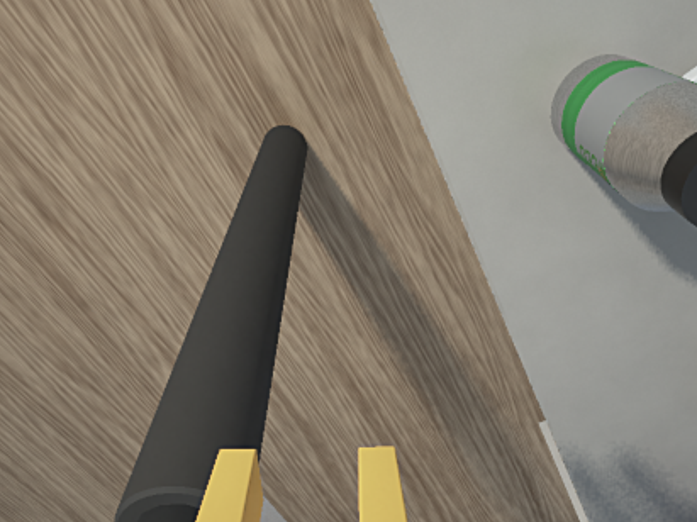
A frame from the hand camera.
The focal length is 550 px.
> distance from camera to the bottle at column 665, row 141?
7.1 inches.
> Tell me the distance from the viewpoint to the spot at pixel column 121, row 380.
55.4 inches.
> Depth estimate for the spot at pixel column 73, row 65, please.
41.3 inches.
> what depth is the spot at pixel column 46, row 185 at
45.6 inches.
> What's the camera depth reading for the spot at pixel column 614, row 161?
7.7 inches.
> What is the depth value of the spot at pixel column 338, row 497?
64.5 inches.
